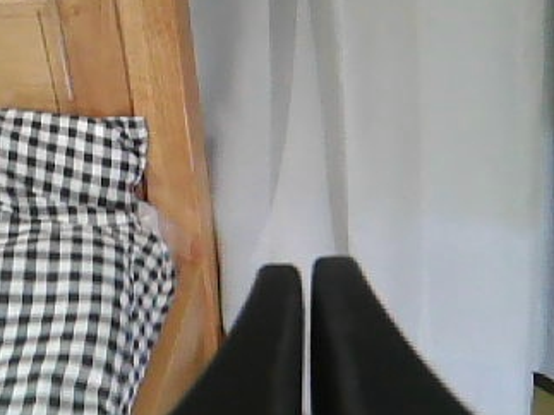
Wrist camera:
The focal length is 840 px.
Question: need distance the spot at pixel (379, 222) to the spot at pixel (311, 148)
A) 72 millimetres
B) 121 millimetres
C) 202 millimetres
Answer: B

Question: distance camera the spot at pixel (379, 222)
A) 1027 millimetres
B) 588 millimetres
C) 337 millimetres
Answer: A

Question: What's the spatial distance between the spot at pixel (446, 175) and the spot at pixel (398, 304)?
A) 177 millimetres
B) 1416 millimetres
C) 708 millimetres
D) 354 millimetres
Answer: A

Question: How far from the camera would you say the spot at pixel (311, 148) is?
A) 1019 millimetres
B) 1833 millimetres
Answer: A

Question: Which one's nearer, the spot at pixel (446, 175) or the spot at pixel (366, 336)?
A) the spot at pixel (366, 336)
B) the spot at pixel (446, 175)
Answer: A

Question: distance camera the spot at pixel (409, 251)
A) 1060 millimetres
B) 3103 millimetres
C) 1813 millimetres
D) 5309 millimetres
Answer: A

Question: distance the spot at pixel (409, 251) and the spot at pixel (366, 336)
A) 2350 millimetres
B) 1515 millimetres
C) 976 millimetres
Answer: C

